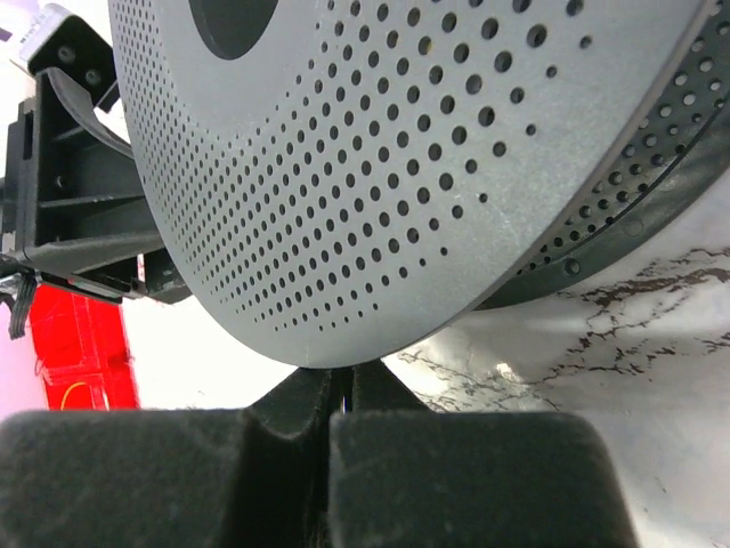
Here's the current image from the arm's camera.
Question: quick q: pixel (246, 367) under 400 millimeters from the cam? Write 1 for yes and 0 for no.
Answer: 1

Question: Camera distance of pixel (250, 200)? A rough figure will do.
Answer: 105 millimeters.

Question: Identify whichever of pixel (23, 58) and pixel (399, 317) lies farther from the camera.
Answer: Pixel (23, 58).

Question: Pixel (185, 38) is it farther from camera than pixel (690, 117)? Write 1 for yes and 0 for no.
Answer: 1

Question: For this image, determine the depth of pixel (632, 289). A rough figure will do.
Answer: 109 millimeters.

